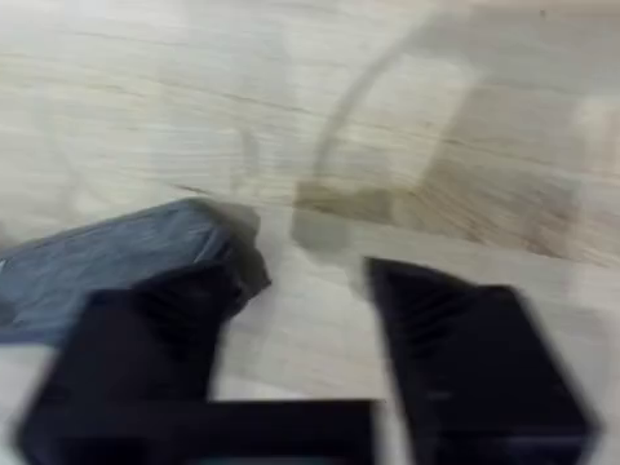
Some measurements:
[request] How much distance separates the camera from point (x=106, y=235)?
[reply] 12.4 in
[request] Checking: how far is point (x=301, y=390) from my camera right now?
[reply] 13.6 in
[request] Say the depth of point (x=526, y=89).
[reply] 10.4 in
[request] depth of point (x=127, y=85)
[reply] 12.5 in
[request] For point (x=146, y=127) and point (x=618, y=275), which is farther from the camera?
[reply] point (x=146, y=127)
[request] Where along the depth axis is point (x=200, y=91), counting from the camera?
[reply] 12.1 in
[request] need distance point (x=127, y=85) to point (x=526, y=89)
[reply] 9.9 in
